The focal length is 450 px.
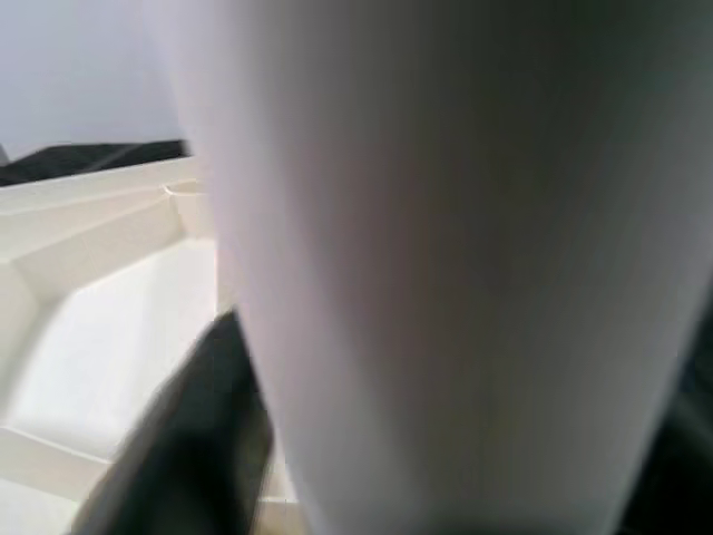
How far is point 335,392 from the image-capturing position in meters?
0.067

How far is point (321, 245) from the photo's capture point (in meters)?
0.061

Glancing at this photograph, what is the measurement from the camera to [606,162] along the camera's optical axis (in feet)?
0.182

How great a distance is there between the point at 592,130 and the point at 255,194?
0.044 metres

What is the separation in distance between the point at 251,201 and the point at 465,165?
1.21 inches

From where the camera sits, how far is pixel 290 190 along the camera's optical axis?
0.197 ft

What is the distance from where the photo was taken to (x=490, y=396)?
61 millimetres

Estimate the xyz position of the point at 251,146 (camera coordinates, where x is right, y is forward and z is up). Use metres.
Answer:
(-0.014, 0.061, 0.016)

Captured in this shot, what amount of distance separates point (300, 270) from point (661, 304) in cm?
5.4

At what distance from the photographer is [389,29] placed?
0.158 feet

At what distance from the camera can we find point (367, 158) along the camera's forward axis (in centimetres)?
5.4

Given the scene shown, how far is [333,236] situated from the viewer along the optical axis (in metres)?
0.059

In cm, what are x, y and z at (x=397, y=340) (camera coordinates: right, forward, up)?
(0.5, 6.0, -1.0)

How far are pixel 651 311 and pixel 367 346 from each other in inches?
1.69

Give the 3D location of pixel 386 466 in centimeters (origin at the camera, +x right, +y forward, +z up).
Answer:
(0.4, 6.9, -3.1)

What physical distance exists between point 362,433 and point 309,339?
1.6cm

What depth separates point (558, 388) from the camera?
0.204 ft

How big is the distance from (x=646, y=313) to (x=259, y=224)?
59 millimetres
